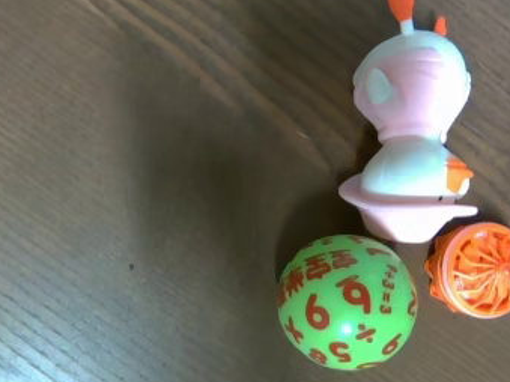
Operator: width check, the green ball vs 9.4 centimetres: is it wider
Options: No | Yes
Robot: No
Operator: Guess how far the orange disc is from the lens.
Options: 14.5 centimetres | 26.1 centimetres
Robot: 26.1 centimetres
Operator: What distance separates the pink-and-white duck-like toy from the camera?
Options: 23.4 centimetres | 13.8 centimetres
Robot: 23.4 centimetres
